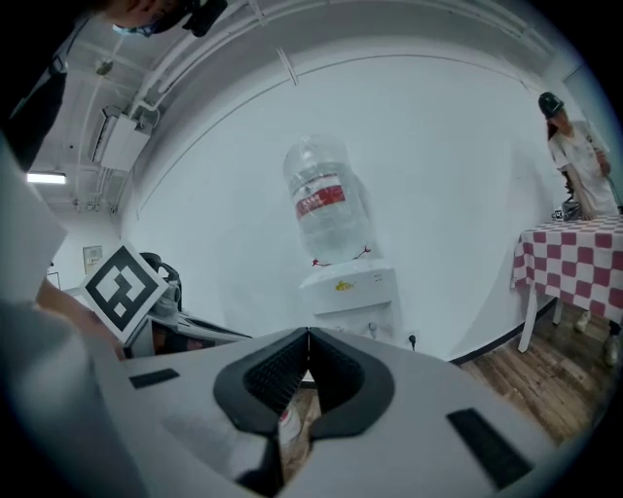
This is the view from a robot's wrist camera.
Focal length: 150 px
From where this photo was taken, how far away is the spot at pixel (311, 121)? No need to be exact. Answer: around 63 centimeters
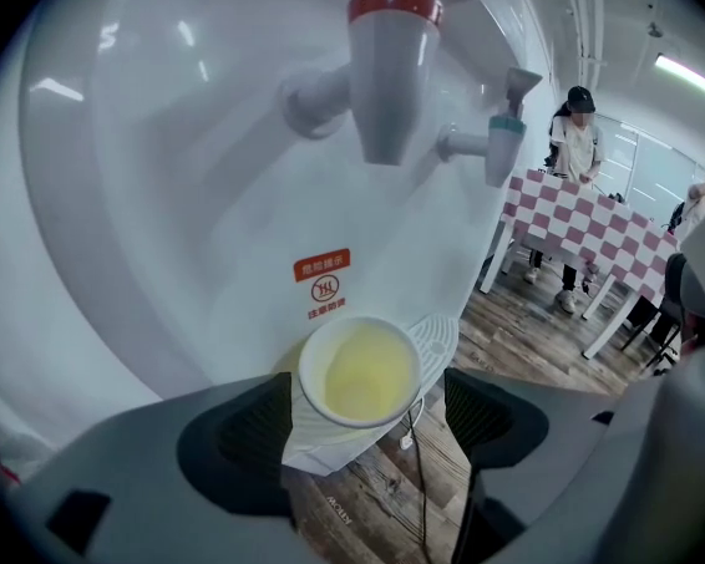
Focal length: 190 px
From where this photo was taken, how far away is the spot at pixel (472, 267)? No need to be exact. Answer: around 19 centimeters
